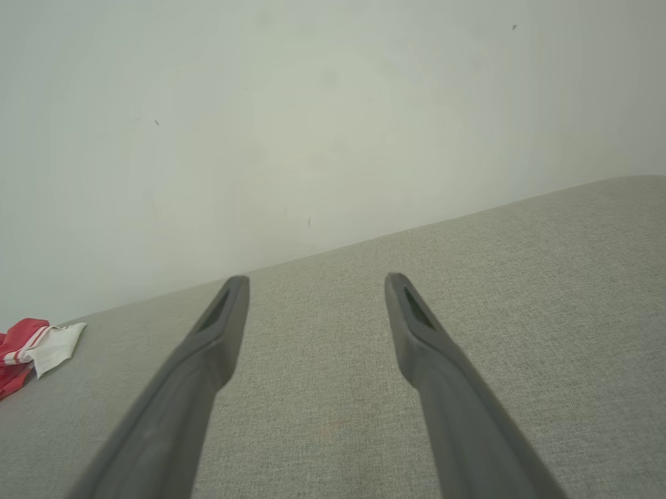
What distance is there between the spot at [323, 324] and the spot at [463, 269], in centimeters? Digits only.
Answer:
14
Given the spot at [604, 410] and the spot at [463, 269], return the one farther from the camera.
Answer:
spot at [463, 269]
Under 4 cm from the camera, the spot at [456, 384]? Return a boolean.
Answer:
False
